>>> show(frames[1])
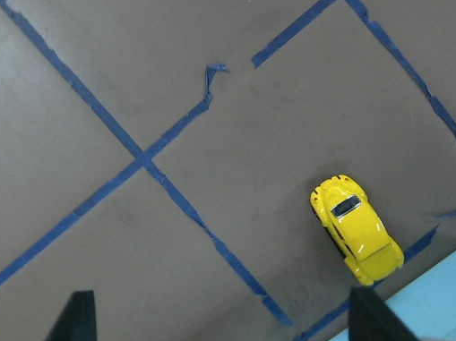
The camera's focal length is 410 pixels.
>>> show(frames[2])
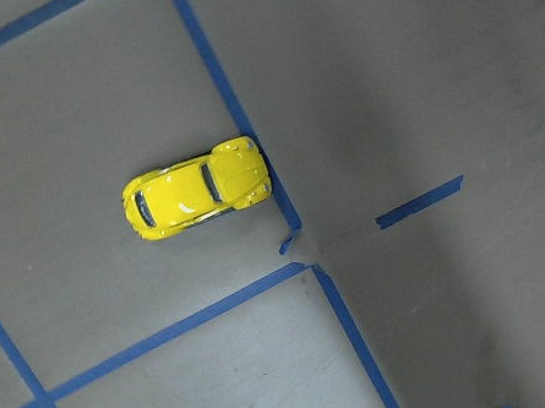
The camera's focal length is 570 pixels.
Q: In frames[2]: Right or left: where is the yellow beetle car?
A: Left.
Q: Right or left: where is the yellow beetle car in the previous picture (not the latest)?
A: Right.
